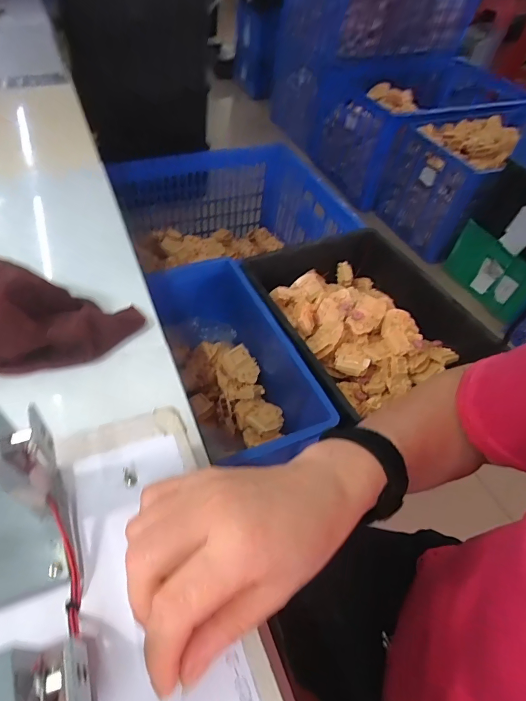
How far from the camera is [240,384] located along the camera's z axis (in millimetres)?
965

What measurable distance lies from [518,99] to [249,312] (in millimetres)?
2087

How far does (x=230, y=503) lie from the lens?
7.20 inches

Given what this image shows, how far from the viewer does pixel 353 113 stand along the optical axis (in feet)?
7.21

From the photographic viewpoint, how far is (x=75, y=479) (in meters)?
0.22

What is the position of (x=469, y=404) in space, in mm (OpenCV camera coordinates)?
(145, 42, 294)

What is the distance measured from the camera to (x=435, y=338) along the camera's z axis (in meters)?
1.02

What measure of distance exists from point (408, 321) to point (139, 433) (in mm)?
860

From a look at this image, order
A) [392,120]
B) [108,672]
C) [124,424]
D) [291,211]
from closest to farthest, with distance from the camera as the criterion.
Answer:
[108,672]
[124,424]
[291,211]
[392,120]

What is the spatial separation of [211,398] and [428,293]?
0.59 metres

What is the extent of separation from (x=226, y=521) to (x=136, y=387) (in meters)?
0.22

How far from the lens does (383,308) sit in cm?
97.8

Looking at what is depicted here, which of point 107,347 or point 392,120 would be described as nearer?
point 107,347

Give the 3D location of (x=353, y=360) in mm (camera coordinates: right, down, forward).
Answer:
(189, 29, 881)

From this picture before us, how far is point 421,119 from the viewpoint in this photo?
1.93 m

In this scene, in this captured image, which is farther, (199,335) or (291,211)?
(291,211)

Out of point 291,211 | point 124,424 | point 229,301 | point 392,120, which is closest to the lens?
point 124,424

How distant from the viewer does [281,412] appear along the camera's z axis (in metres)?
0.91

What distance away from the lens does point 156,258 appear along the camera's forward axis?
4.849ft

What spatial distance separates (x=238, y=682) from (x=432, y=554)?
1.039ft

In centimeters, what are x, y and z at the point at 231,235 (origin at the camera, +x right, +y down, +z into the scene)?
(-14.0, -44.6, 162.6)

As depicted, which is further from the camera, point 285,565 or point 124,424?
point 124,424
